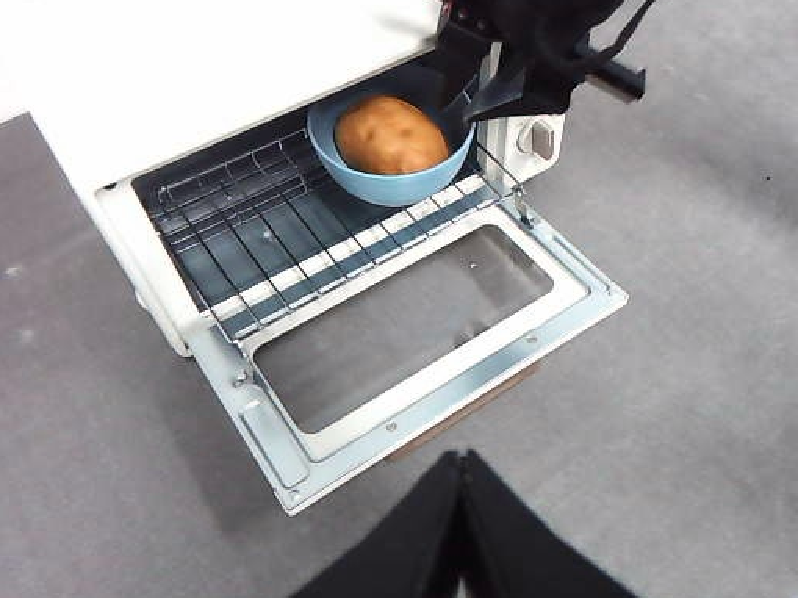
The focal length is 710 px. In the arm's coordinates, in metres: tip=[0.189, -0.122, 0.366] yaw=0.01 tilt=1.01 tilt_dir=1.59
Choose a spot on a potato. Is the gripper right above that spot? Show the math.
Potato: at (390, 133)
Spot straight below the gripper: below the picture
Gap right in the picture ~ -0.052 m
Gap up in the picture ~ 0.376 m
Picture right, in the arm's axes = (cos(yaw), sin(yaw)) = (cos(0.01), sin(0.01)) = (1.000, 0.010)
Picture up, in the arm's axes = (-sin(yaw), cos(yaw)) = (-0.010, 1.000)
Move = gap right * picture right + gap up * picture up = -0.052 * (1.000, 0.010) + 0.376 * (-0.010, 1.000) = (-0.056, 0.375) m
Goal = tip + move = (0.189, -0.122) + (-0.056, 0.375) = (0.133, 0.253) m
Distance to move = sqrt((-0.056)**2 + 0.375**2) = 0.379 m
Lined up (within 0.02 m)? 0.379 >= 0.02, so no
